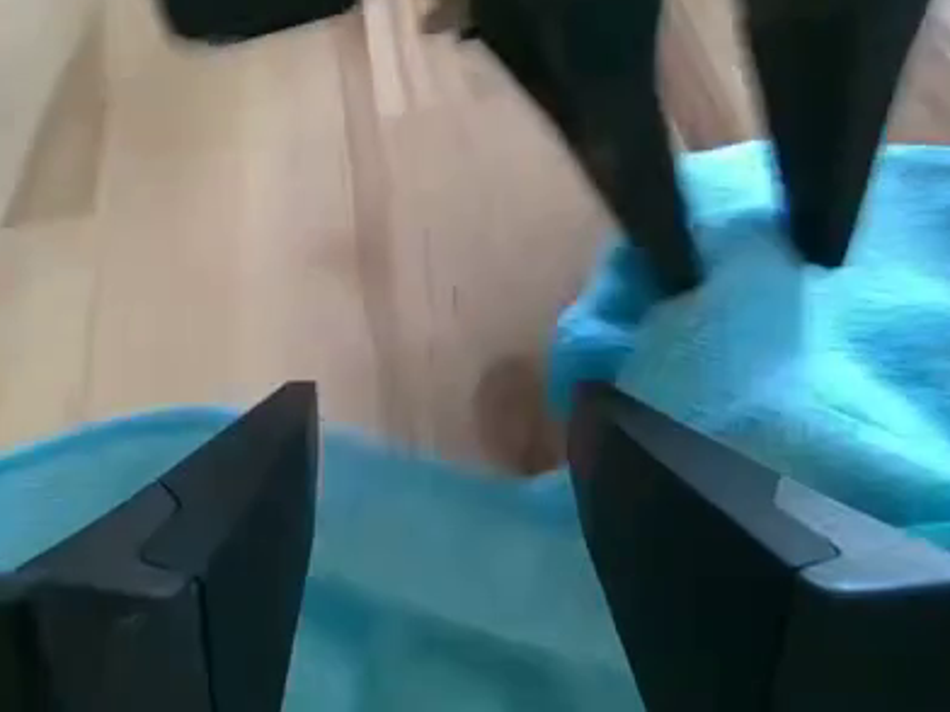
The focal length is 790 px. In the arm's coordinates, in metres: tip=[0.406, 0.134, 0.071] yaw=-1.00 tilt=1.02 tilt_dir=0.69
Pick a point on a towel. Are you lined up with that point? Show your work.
Towel: at (914, 374)
Spot straight below the gripper: (490, 578)
Gap right in the picture ≈ 0.091 m
Gap up in the picture ≈ 0.031 m
Picture right, in the arm's axes = (cos(yaw), sin(yaw)) = (cos(-1.00), sin(-1.00)) = (0.540, -0.841)
Picture up, in the arm's axes = (-sin(yaw), cos(yaw)) = (0.841, 0.540)
Move = gap right × picture right + gap up × picture up = 0.091 × (0.540, -0.841) + 0.031 × (0.841, 0.540) = (0.075, -0.060) m
Goal = tip + move = (0.406, 0.134) + (0.075, -0.060) = (0.481, 0.074) m
Distance to move = √(0.075² + (-0.060)²) = 0.096 m
Lined up (within 0.02 m)? 0.096 ≥ 0.02, so no
